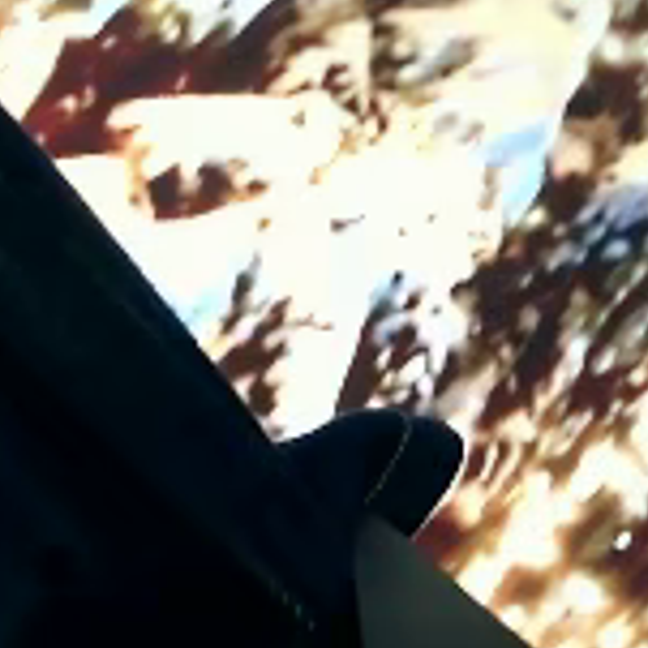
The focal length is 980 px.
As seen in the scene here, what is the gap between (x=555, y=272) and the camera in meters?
0.70

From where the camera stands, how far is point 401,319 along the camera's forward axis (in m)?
0.67

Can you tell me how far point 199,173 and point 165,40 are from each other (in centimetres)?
9.3

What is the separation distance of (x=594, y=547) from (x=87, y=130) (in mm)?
439

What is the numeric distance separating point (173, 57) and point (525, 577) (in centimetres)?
42.0

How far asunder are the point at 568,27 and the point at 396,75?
136mm

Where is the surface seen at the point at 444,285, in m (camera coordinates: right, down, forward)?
(0.082, -0.026, 0.679)

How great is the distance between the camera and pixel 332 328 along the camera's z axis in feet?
2.15

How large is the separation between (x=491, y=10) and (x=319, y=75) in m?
0.14

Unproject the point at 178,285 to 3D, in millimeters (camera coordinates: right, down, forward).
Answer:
(-95, -25, 639)

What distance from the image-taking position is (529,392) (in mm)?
679

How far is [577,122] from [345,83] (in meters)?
0.17

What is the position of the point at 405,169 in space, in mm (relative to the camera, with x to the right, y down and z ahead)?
(56, -106, 688)

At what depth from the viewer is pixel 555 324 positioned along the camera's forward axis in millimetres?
692

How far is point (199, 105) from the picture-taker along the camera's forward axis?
665 mm

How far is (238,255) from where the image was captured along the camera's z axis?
25.66 inches

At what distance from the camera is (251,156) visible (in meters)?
0.67

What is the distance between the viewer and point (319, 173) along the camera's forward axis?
0.67m
